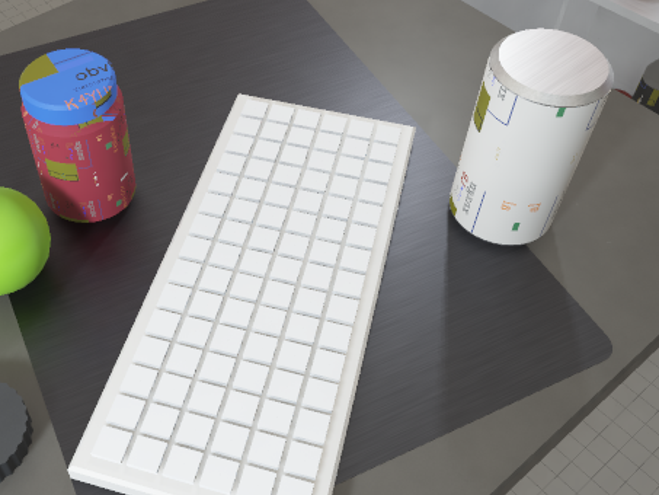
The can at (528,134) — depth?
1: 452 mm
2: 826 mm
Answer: 1
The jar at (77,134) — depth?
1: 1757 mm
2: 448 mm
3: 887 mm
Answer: 2
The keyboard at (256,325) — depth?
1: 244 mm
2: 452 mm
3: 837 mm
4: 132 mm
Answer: 2
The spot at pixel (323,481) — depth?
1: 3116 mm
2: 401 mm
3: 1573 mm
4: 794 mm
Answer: 2
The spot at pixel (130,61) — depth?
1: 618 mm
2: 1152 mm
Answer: 1
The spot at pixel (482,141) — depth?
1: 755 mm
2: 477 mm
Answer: 2
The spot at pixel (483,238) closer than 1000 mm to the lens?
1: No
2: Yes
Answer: 2
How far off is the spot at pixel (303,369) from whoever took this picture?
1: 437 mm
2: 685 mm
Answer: 1
